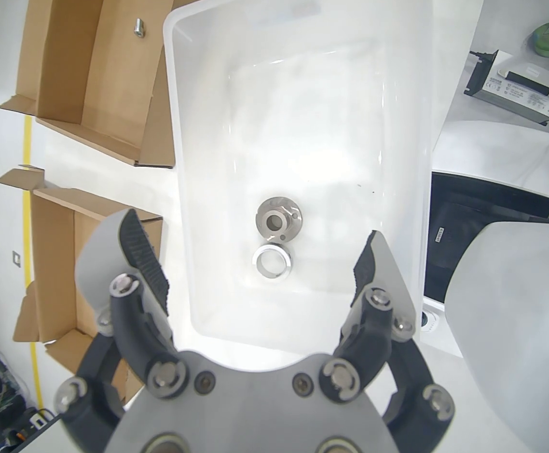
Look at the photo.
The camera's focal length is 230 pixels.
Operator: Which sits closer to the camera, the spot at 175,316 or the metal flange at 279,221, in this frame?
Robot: The spot at 175,316 and the metal flange at 279,221 differ in depth, and the closer of them is the metal flange at 279,221.
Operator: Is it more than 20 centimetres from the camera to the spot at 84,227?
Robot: Yes
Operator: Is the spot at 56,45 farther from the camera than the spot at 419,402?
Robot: Yes
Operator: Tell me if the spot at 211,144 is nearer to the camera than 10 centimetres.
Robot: No
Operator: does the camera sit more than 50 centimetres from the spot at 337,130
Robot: No
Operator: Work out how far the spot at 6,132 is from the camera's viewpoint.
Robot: The spot at 6,132 has a depth from the camera of 140.4 centimetres.
